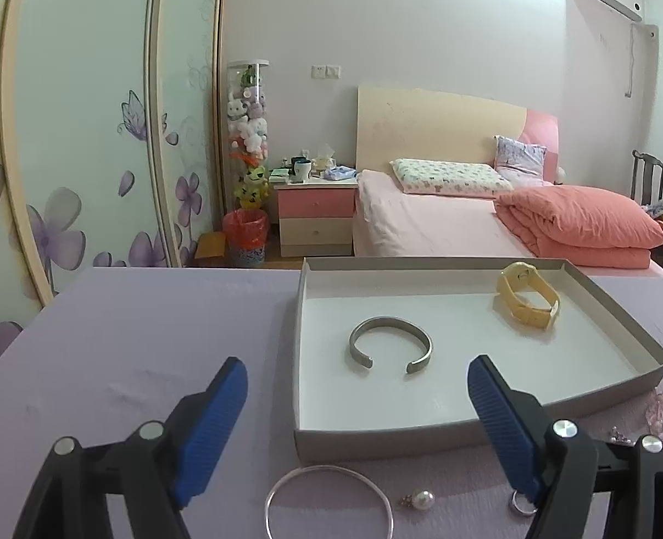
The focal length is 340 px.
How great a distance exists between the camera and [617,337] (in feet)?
0.83

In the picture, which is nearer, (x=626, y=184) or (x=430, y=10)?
(x=430, y=10)

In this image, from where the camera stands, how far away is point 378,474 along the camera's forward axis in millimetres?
173

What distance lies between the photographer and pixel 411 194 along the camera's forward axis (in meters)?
1.71

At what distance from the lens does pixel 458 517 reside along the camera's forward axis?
0.463ft

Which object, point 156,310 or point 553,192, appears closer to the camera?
point 156,310

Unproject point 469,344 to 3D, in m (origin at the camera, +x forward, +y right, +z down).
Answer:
(0.274, 0.120, 0.066)

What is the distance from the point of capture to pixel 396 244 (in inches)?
47.02

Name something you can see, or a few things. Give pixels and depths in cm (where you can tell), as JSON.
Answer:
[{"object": "pearl earring", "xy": [418, 499], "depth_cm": 14.9}, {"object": "grey shallow box", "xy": [388, 437], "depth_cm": 16.7}, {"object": "grey cuff bangle", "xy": [390, 344]}, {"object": "small ring", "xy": [524, 511]}, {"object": "thin silver bangle", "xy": [328, 521]}, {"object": "yellow watch", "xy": [528, 299]}]

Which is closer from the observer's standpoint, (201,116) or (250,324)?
(250,324)

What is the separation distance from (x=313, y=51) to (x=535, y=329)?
2099mm

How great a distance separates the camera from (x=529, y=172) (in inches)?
75.33

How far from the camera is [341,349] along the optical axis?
10.68 inches

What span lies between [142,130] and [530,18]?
253.5cm

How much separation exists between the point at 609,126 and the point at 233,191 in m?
3.03

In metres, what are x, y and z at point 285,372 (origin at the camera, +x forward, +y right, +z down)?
(0.250, -0.036, 0.079)

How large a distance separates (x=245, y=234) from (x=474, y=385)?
182.1 centimetres

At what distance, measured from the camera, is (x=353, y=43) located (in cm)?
177.1
